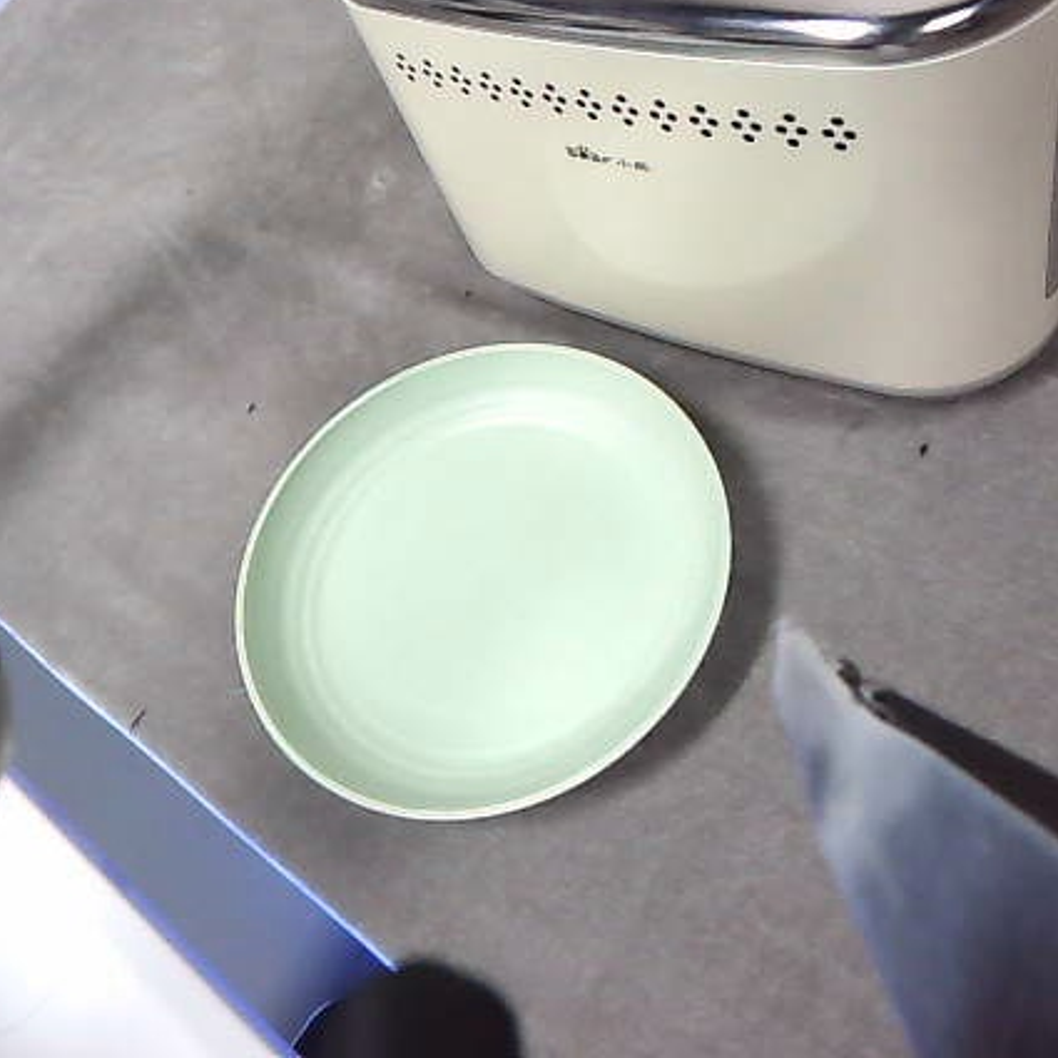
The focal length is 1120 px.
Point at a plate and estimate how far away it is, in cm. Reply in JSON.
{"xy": [489, 573], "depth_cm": 44.5}
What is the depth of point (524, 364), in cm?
47.5
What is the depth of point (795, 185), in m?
0.333
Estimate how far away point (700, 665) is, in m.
0.394
